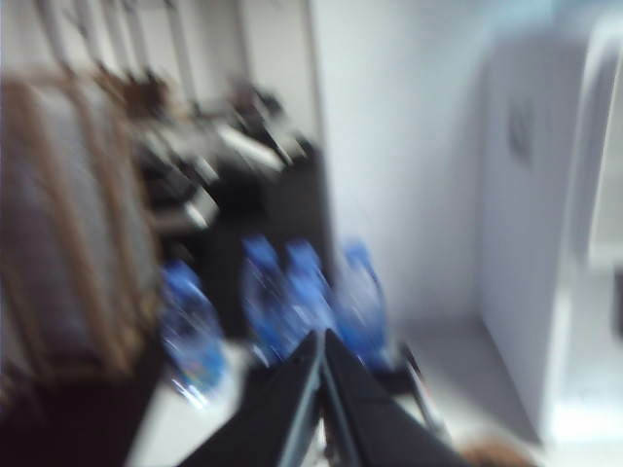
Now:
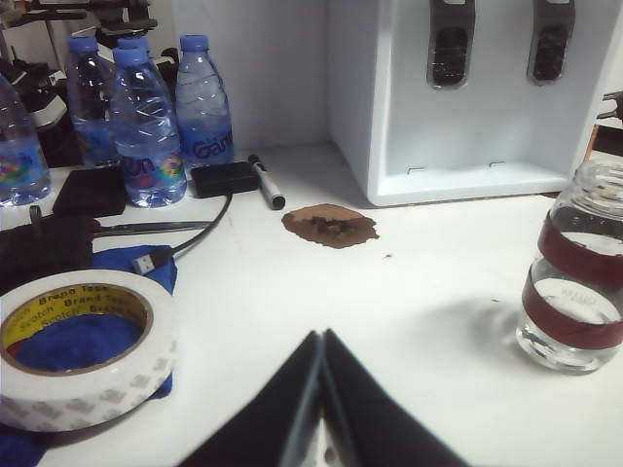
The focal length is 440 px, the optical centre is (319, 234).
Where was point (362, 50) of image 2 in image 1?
[533, 289]
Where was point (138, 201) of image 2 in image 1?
hidden
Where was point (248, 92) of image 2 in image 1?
[401, 280]
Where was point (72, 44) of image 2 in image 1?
[256, 252]
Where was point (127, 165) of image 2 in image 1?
hidden
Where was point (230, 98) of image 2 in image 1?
[383, 287]
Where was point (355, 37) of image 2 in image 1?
[524, 270]
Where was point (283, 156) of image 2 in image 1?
[433, 343]
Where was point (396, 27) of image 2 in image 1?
[577, 288]
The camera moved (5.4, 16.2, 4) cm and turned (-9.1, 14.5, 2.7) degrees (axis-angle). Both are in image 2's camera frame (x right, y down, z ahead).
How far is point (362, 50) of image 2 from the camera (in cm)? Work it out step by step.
Match in image 1: (533, 289)
Lens distortion: small
Corrected for the turn = (533, 289) rotated by (9.1, -14.5, -2.7) degrees = (408, 210)
Disparity in y = 210 - 50 = 160 px
Pixels from centre = 210 - 234 = -24 px
Depth = (focal length * move down - pixels from centre * move ahead) / disparity = (440 * 16.2 - (-24) * 4) / 160 = (7128 - (-96)) / 160 = 7224 / 160 = 45.1 cm
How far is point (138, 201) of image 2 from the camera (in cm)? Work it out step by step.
Match in image 1: hidden, so can't triangulate
Depth ≈ 51.0 cm
